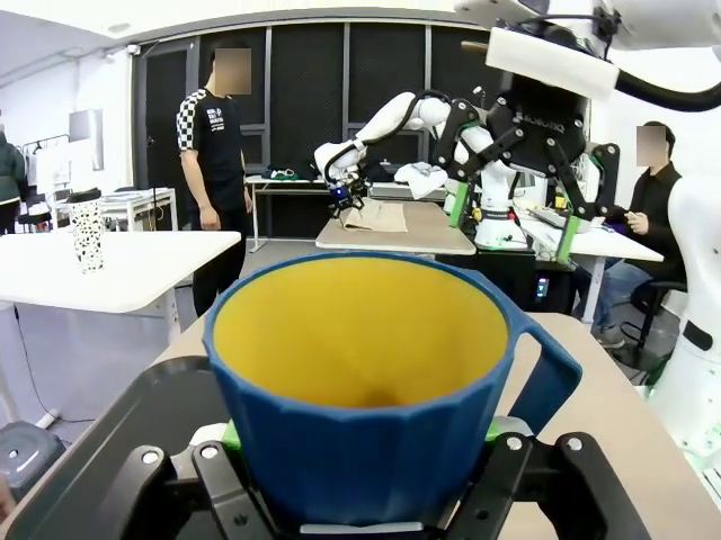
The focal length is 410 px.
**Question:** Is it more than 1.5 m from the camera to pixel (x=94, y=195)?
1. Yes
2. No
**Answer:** 2

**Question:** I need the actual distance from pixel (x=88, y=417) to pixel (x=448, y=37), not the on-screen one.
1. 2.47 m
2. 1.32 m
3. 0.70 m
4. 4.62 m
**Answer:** 4

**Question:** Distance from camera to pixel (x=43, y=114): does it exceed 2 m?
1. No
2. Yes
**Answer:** 2

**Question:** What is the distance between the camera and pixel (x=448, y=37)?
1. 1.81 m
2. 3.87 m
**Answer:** 2

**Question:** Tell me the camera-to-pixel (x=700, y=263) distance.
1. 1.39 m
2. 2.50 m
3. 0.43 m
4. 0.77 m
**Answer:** 3

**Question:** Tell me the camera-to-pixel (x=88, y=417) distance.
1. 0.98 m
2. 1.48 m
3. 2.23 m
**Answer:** 2

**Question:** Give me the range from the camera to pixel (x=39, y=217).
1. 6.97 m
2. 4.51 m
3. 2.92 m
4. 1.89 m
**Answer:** 3

